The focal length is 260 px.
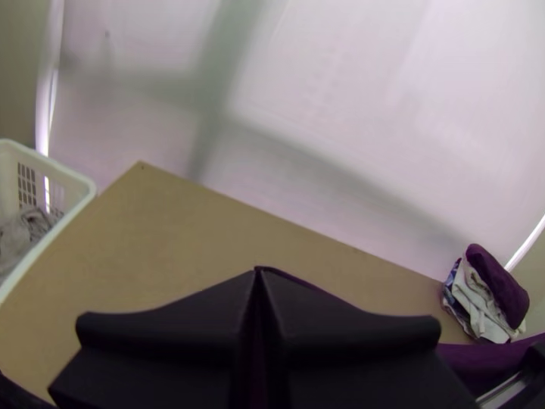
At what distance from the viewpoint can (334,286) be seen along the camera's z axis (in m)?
0.504

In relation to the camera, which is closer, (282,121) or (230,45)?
(230,45)

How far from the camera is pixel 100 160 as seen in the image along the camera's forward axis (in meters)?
0.647

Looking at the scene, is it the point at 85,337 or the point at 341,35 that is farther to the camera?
the point at 341,35

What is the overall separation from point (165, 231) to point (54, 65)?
24.82 inches

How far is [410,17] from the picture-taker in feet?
1.404

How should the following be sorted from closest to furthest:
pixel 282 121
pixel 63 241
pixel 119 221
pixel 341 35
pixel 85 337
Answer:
1. pixel 85 337
2. pixel 63 241
3. pixel 119 221
4. pixel 341 35
5. pixel 282 121

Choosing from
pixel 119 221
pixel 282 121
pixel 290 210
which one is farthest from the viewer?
pixel 290 210

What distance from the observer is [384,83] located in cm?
53.2

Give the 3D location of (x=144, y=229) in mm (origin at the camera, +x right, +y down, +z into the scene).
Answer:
(-222, 44, 416)

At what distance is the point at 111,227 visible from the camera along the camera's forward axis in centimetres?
38.3

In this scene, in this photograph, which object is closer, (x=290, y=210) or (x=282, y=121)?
(x=282, y=121)

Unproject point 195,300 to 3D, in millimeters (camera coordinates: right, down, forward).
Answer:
(-20, 25, 63)

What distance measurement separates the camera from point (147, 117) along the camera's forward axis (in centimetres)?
59.3

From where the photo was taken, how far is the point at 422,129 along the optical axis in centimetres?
58.0

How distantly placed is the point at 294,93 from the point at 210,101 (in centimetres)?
20.0

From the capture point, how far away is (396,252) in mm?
782

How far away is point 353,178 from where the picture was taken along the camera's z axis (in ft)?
2.192

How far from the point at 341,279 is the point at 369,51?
1.688ft

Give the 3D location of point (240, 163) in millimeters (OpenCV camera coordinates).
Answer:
(-82, -106, 664)

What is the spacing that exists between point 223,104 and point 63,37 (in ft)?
1.744

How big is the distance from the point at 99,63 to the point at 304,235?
2.271 feet

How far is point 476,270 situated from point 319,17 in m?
0.735
